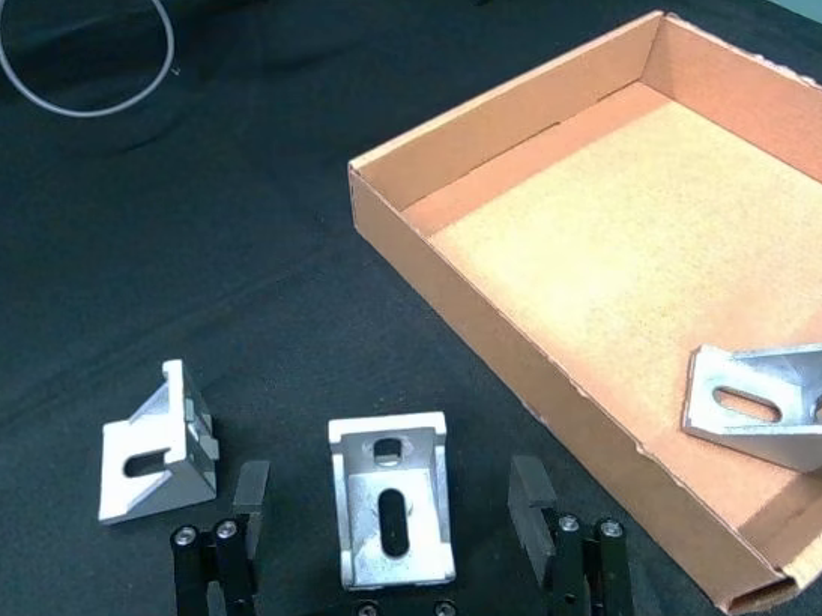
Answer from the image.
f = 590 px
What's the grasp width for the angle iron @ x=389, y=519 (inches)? 1.3 in.
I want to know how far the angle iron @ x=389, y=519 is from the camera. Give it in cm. 19.2 cm.
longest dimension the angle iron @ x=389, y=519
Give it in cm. 5.4 cm.
